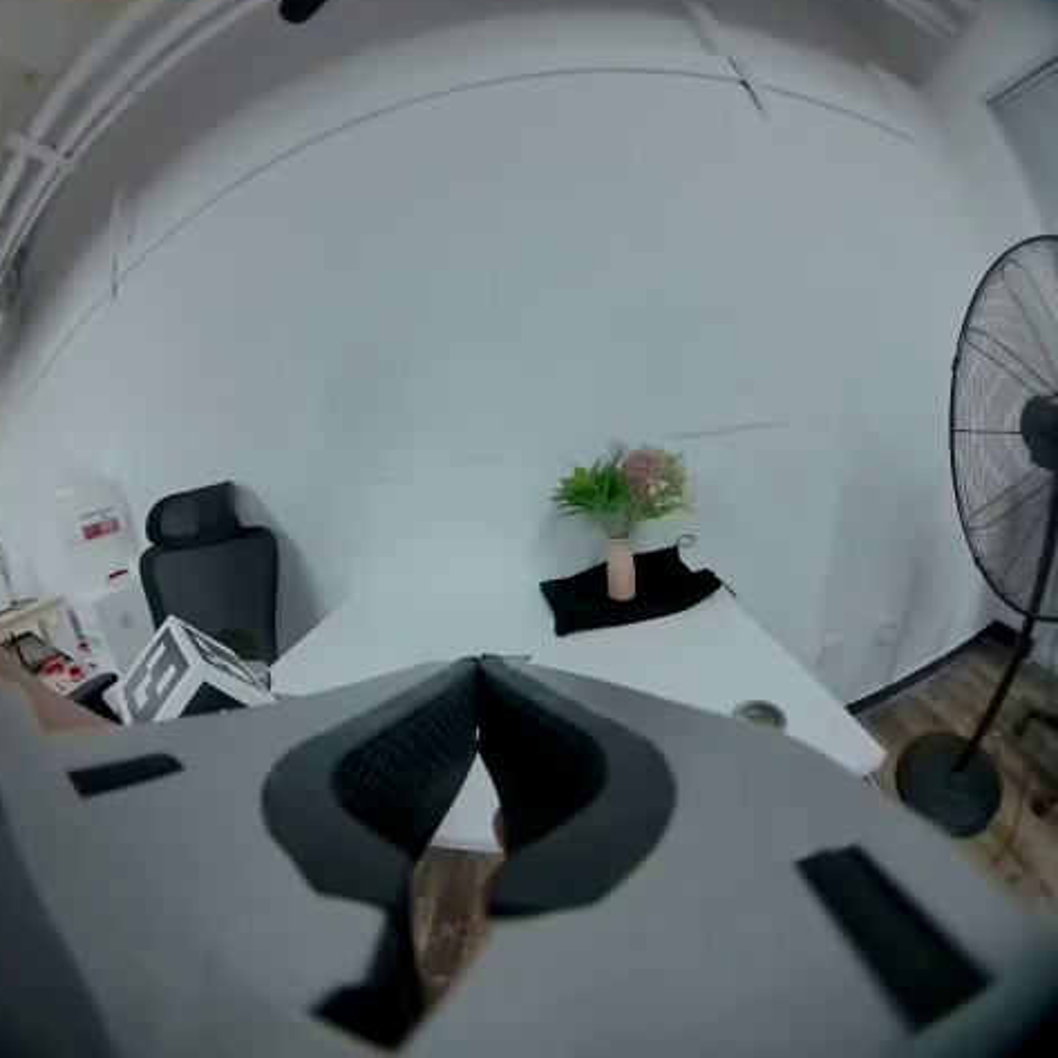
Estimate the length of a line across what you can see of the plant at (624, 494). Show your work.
Actual size ~ 13.7 cm
Edges: (606, 457), (638, 521)
Size in the image = sqrt((638 - 606)**2 + (521 - 457)**2) = 72 px
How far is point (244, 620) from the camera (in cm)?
81.2
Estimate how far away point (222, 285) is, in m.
0.79
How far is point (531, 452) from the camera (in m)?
0.74
